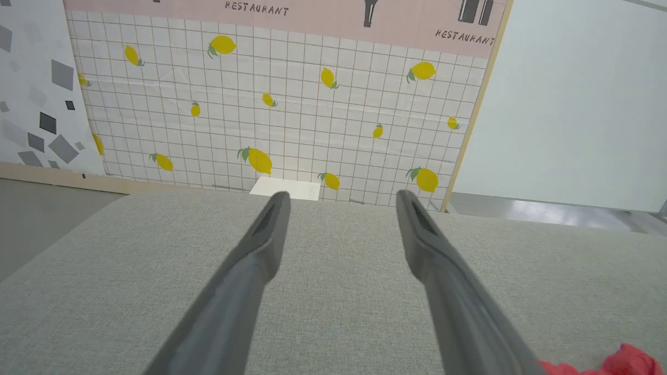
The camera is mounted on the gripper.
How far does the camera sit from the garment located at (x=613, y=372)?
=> Its depth is about 8.4 inches.
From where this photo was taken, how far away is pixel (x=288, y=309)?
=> Pixel (x=288, y=309) sits about 10.0 inches away.
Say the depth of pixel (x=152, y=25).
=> The depth is 29.6 inches.
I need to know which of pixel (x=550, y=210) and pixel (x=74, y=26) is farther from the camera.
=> That's pixel (x=550, y=210).
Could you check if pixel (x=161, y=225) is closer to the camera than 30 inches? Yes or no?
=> yes
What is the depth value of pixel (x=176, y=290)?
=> I'd say 10.3 inches.
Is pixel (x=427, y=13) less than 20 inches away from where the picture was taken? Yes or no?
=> no
